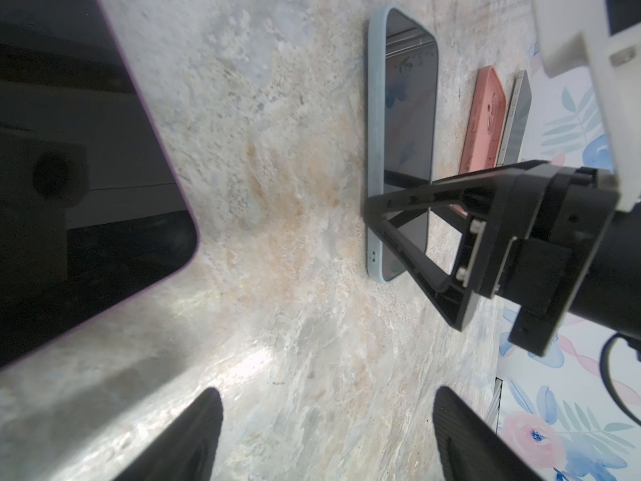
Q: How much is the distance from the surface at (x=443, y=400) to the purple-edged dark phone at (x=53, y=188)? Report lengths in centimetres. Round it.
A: 12 centimeters
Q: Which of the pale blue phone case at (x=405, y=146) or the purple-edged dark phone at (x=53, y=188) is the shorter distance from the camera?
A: the purple-edged dark phone
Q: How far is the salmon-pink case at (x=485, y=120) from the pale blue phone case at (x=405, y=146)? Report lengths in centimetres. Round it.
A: 19 centimeters
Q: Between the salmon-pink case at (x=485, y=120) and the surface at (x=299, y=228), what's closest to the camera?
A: the surface at (x=299, y=228)
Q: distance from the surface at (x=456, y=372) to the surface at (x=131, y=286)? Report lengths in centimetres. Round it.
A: 40 centimeters
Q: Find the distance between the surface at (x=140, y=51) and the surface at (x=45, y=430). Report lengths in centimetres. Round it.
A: 11 centimeters
